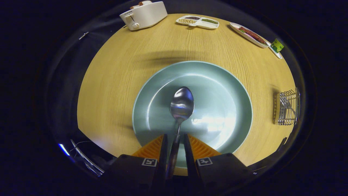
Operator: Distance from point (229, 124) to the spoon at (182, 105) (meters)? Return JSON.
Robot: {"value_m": 0.094}
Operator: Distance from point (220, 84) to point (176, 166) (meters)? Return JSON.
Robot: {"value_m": 0.184}
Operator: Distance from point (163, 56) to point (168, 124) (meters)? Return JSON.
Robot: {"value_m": 0.163}
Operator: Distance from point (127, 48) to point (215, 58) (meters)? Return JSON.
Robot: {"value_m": 0.252}
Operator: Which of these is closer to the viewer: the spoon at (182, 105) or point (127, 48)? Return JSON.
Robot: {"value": "spoon at (182, 105)"}
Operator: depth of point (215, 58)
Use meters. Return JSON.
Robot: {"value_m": 0.158}
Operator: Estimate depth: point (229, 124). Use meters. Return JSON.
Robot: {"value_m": 0.131}
